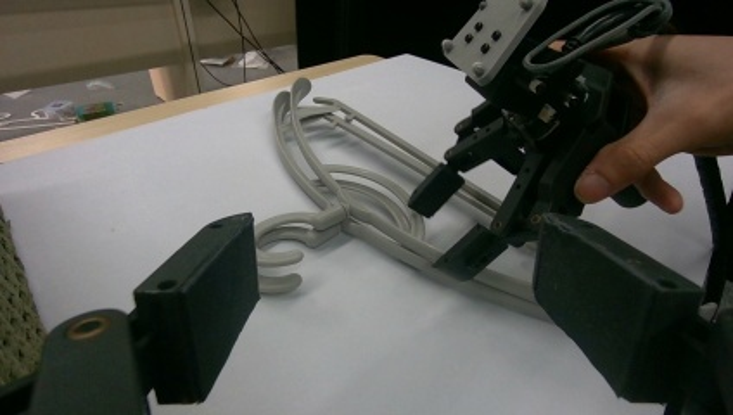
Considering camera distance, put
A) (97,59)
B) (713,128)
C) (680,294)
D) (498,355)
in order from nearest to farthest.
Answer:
(680,294), (713,128), (498,355), (97,59)

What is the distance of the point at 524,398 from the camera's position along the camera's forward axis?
0.666 ft

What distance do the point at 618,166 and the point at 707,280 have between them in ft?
0.630

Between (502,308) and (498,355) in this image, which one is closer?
(498,355)

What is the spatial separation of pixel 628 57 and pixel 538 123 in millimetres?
62

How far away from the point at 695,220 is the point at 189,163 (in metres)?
0.480

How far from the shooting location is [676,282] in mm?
66

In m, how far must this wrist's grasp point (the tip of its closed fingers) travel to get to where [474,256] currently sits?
0.121

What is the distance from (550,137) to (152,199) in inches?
11.93

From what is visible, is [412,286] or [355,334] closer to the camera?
[355,334]

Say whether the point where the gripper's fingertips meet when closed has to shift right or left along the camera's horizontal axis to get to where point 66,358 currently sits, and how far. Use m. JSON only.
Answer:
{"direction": "left", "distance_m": 0.054}

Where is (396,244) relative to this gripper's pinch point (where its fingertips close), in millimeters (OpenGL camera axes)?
(13, -20, -162)

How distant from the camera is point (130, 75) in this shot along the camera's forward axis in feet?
7.444

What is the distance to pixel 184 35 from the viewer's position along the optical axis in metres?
1.540

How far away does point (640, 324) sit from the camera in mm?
67

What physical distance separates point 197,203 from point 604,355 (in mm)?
307

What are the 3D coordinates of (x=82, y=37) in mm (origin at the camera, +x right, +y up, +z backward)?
(-1020, 611, -1334)

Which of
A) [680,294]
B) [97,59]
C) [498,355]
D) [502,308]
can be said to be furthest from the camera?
[97,59]

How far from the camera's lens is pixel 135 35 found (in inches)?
56.35

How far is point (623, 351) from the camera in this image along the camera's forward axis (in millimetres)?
71

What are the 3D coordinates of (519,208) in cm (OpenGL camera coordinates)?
(8.3, 0.0, -20.2)

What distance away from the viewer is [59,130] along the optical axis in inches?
17.55

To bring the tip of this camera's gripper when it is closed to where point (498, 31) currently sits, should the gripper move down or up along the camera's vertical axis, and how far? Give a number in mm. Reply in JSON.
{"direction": "up", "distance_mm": 97}

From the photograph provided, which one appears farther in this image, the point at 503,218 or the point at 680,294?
the point at 503,218

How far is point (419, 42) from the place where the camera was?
128.3 cm

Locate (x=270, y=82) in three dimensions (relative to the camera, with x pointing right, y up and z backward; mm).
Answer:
(-153, 200, -596)
